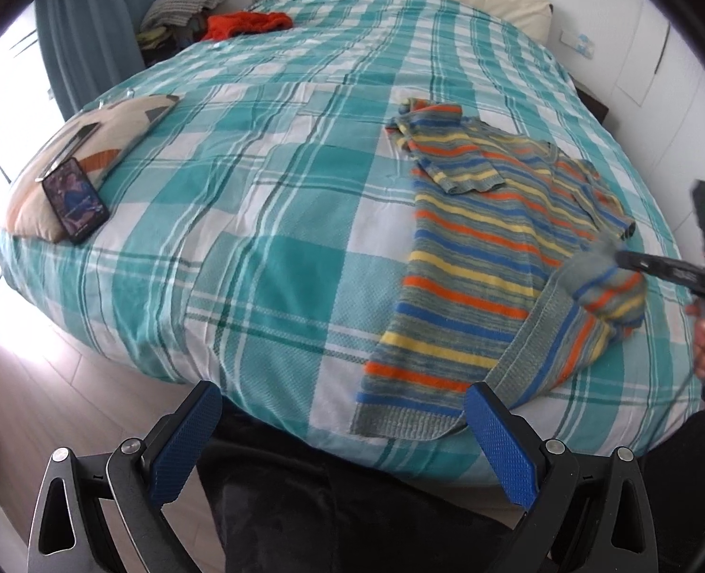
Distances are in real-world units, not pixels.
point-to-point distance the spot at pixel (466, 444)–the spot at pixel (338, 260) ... 21.0 cm
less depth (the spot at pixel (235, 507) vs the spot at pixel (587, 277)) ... The spot at pixel (235, 507)
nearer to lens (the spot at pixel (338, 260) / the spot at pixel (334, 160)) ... The spot at pixel (338, 260)
